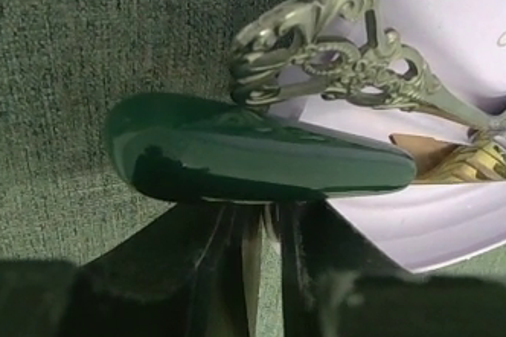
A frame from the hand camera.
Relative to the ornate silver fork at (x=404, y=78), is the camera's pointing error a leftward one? Yes
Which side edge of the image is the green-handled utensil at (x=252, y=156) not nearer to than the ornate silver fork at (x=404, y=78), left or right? Right
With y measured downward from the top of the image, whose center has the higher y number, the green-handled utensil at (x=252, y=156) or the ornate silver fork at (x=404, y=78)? The green-handled utensil
